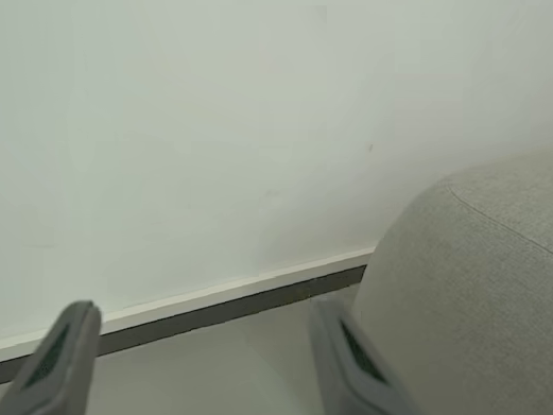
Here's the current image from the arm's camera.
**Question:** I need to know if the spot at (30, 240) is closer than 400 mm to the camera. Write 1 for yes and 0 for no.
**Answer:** 0

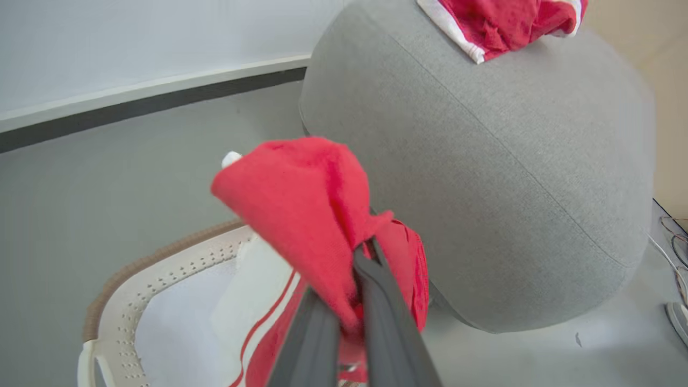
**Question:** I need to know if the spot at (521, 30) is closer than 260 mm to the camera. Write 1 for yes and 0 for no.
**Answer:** 0

